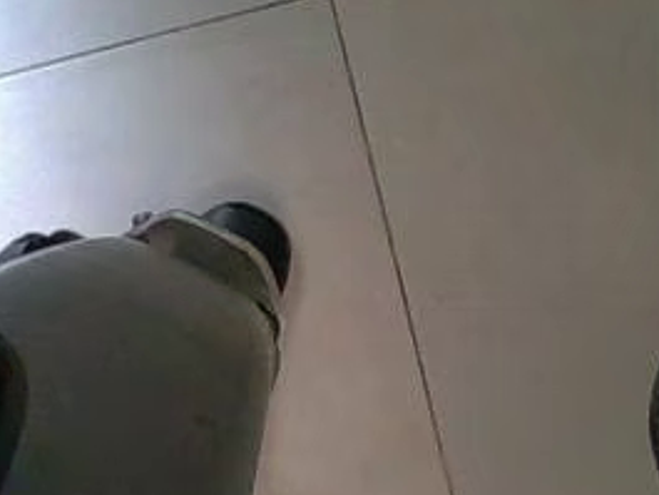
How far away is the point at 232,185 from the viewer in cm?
58.9

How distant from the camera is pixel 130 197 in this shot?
0.589 metres

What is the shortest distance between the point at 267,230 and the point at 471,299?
0.417 feet

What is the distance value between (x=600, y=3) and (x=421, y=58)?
105 mm

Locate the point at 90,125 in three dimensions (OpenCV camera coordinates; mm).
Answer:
(-140, -71, 585)

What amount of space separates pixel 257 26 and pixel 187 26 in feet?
0.133

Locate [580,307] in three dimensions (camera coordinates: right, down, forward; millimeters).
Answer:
(147, 35, 597)

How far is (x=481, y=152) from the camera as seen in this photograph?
23.15 inches

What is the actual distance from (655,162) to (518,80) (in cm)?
9.2

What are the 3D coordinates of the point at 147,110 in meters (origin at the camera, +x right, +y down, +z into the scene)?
(-0.106, -0.079, 0.584)

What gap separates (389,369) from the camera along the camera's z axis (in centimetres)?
60.2

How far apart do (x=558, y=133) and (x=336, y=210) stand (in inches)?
5.30

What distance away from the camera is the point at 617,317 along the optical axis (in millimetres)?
598

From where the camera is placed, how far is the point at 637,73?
0.585 m

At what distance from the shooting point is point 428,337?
1.969 ft

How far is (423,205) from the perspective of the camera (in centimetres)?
59.1

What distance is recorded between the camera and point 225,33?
581 mm
